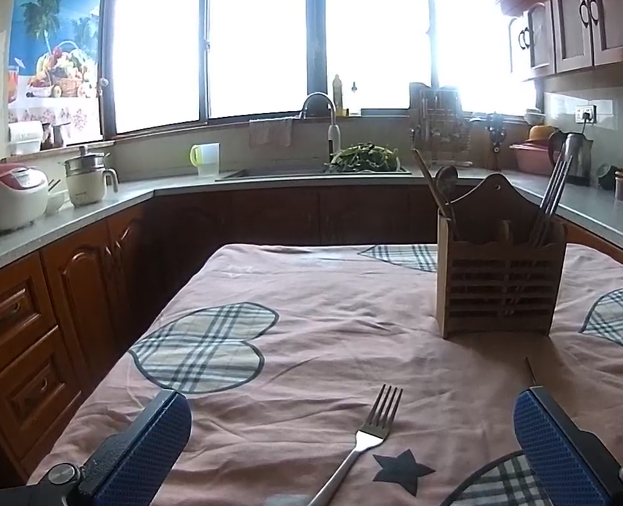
Depth of the point at (347, 440) from the viewer (mm)? Answer in JSON.
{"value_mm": 286}
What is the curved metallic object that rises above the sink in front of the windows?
It is a faucet.
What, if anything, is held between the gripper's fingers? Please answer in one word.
Nothing
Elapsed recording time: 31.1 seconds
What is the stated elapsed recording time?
The stated elapsed recording time is 31.1 seconds.
Taking the table located at (304, 350) as the closer one, how much farther is the point at (591, 100) (mm)? Answer in JSON.
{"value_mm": 994}
What distance separates the wooden utensil holder located at (500, 277) from the camera (mm)? Answer in JSON.
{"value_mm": 404}
What is the depth value of the steel fork located at (342, 469) (mm)? Answer in JSON.
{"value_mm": 255}
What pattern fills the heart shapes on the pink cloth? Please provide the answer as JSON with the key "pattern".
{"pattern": "plaid"}
